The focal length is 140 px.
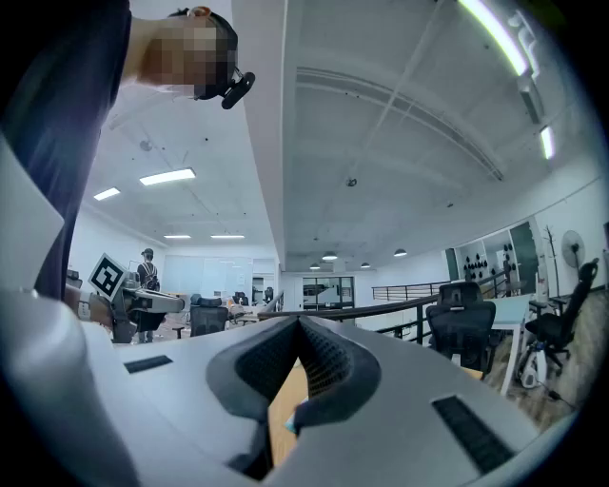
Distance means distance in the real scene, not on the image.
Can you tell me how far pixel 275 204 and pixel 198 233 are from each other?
5250mm

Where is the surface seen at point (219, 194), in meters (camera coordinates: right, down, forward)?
(-2.226, -1.386, 3.461)

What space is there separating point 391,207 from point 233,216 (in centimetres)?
504.7

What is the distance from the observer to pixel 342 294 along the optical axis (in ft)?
22.247

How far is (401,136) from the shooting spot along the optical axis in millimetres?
1789

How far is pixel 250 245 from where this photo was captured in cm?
571.2

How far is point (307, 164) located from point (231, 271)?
15.089 feet

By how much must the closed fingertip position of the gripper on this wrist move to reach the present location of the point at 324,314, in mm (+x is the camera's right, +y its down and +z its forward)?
(187, 482, 944)

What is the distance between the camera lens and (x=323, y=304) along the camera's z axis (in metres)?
6.593

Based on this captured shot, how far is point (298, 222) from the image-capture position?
4543mm

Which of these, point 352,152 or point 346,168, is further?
point 346,168

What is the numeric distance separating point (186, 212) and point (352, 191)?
5.247 m

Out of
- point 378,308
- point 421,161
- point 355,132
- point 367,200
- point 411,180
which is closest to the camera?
point 378,308

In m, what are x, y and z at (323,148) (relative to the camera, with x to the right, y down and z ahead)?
(0.371, -1.696, 2.226)

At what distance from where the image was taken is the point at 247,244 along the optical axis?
570.2 centimetres

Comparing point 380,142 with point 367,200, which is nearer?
point 380,142

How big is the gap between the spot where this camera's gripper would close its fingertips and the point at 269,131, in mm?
1083

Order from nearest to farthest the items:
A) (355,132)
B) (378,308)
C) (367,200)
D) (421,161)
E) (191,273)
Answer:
1. (378,308)
2. (355,132)
3. (421,161)
4. (367,200)
5. (191,273)

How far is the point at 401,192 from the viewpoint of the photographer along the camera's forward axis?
10.406ft

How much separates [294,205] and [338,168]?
157.7 cm

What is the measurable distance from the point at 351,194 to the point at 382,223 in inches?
77.64

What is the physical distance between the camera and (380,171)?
2.620 meters

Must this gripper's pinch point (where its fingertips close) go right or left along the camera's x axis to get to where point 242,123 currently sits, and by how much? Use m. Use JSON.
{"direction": "left", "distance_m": 0.932}

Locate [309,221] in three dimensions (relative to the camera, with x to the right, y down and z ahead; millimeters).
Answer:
(250, -781, 4518)

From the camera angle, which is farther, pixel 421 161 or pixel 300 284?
pixel 300 284

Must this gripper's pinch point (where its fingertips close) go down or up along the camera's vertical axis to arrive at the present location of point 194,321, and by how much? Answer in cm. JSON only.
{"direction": "down", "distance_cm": 102.1}

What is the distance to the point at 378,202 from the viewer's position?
3.594 metres
